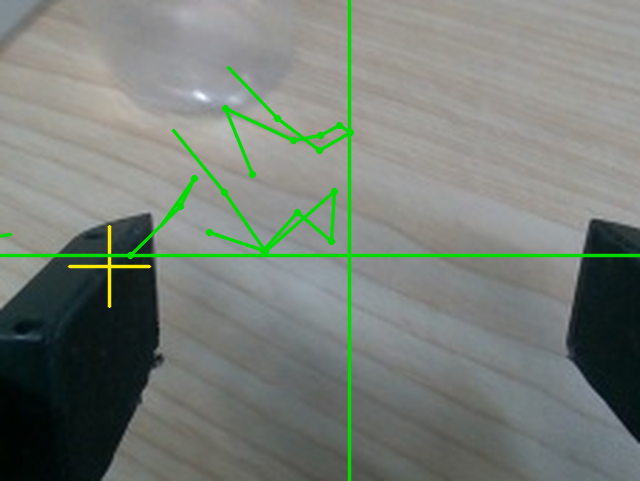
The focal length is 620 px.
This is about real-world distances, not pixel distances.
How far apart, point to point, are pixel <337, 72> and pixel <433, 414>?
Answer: 3.5 in
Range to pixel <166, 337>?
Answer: 5.0 in
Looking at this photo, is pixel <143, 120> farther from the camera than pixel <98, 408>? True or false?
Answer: true
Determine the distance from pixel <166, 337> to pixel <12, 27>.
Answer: 4.0 in
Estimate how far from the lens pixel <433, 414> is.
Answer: 4.7 in
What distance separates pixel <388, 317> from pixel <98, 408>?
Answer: 2.7 in
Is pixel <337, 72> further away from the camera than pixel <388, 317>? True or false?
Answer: true
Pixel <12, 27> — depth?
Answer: 6.5 in
